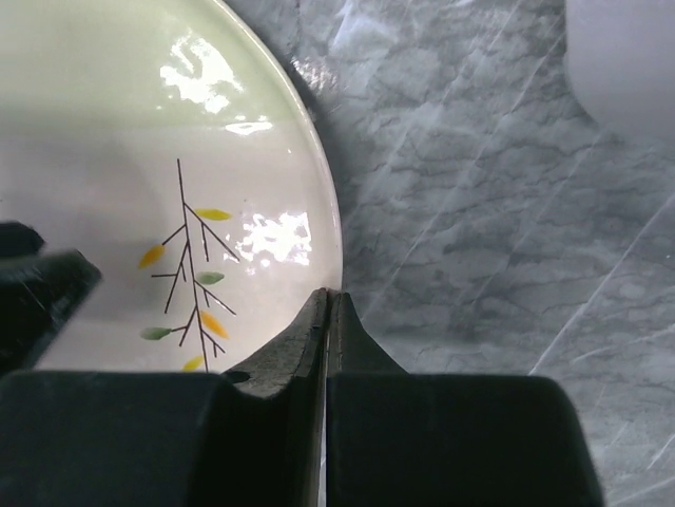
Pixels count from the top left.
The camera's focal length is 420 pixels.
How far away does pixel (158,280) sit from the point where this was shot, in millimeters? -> ~171 millimeters
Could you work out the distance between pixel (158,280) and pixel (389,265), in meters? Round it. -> ~0.10 meters
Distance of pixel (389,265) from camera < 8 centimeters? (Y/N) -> N
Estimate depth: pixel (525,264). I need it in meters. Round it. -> ~0.17 meters
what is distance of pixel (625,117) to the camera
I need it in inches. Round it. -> ~6 inches
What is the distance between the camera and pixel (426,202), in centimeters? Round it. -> ~17 centimeters
